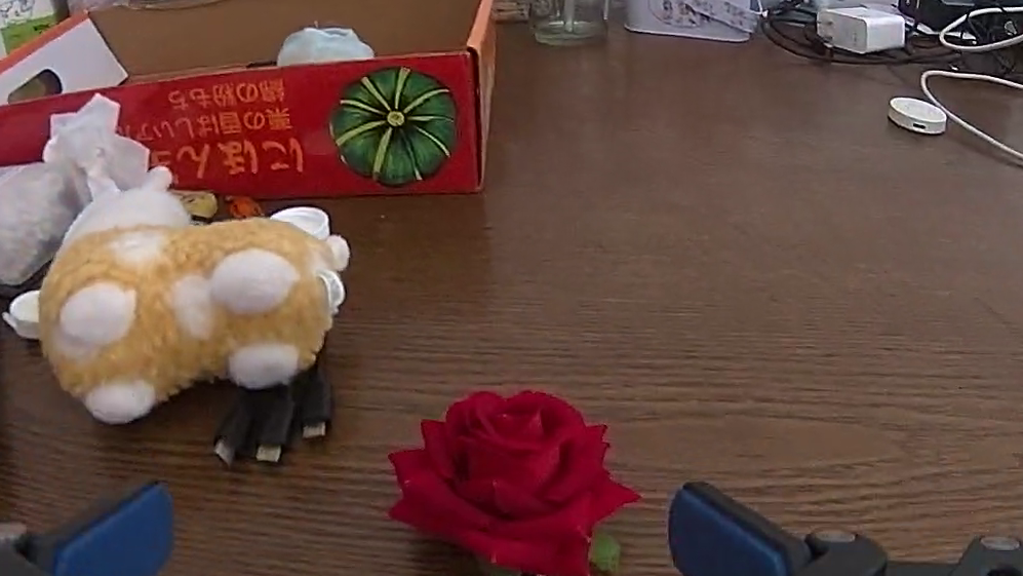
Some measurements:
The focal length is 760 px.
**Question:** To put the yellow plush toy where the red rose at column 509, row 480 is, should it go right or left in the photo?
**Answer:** Right

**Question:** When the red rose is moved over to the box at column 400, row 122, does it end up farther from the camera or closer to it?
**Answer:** Farther

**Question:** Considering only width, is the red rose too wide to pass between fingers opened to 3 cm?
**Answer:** Yes

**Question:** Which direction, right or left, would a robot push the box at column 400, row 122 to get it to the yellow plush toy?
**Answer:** Left

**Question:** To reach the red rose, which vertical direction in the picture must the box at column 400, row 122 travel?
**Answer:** Down

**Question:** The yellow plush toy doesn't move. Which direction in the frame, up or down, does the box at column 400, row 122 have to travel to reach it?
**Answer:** Down

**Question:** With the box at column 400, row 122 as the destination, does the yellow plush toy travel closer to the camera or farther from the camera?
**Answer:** Farther

